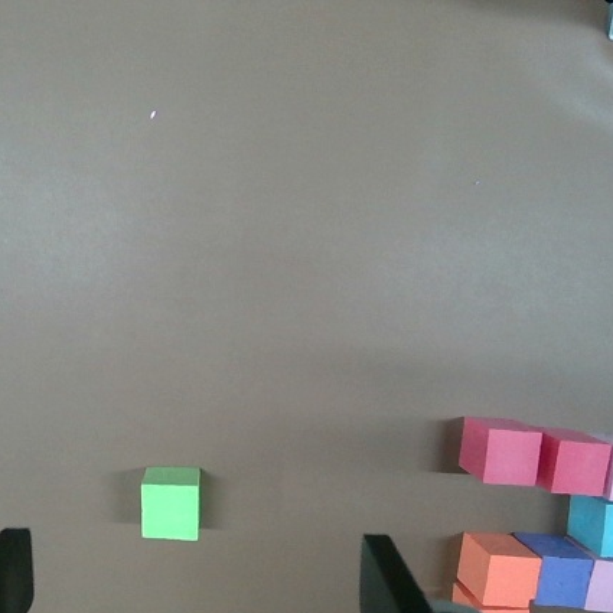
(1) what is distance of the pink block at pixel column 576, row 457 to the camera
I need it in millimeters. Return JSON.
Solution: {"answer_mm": 587}
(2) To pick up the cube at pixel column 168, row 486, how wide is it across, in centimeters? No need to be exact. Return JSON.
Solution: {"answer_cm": 6}
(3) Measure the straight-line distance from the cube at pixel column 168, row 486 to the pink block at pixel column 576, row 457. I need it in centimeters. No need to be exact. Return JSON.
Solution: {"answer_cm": 43}
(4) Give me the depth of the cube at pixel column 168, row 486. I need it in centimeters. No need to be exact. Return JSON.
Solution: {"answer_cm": 58}
